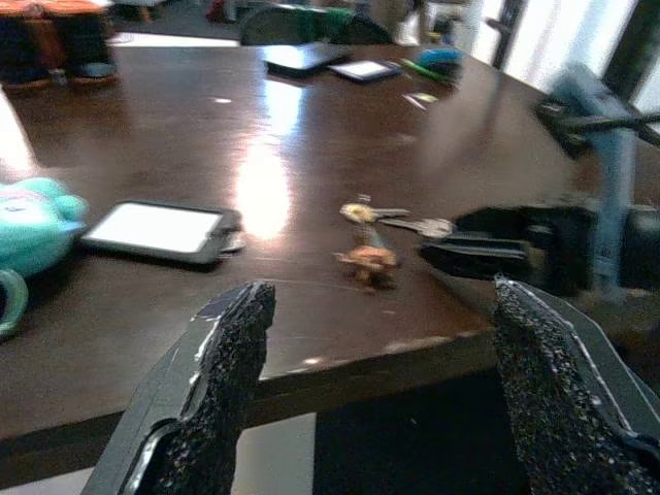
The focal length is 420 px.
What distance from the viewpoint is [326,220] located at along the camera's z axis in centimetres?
35.3

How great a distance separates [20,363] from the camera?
227mm

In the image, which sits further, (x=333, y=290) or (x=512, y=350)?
(x=333, y=290)

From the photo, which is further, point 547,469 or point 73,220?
point 73,220

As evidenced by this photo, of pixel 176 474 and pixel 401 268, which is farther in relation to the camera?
pixel 401 268

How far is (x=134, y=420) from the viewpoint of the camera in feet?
0.217

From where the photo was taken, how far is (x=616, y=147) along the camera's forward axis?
0.703ft

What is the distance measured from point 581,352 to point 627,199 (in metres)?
0.188

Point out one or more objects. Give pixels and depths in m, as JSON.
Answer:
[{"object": "keys", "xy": [387, 223], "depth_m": 0.352}]

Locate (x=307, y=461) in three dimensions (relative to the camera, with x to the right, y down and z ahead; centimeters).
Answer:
(-4.9, 44.1, 88.1)

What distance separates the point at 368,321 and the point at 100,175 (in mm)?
288

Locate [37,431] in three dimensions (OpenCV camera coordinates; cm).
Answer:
(-13.9, 8.6, 20.1)

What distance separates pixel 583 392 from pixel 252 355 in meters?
0.065

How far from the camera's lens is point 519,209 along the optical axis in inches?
10.83

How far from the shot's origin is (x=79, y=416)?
0.207 m

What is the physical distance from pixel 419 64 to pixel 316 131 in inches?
13.53

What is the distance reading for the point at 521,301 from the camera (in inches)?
3.72

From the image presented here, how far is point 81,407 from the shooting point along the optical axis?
0.689ft
